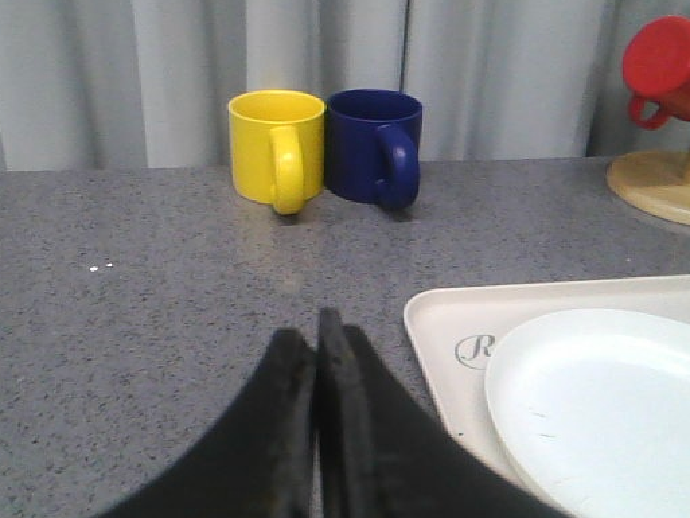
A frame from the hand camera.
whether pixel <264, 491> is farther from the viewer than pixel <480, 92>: no
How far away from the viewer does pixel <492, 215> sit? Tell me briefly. 593 mm.
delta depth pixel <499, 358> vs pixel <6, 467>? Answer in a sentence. The gap is 64 mm.
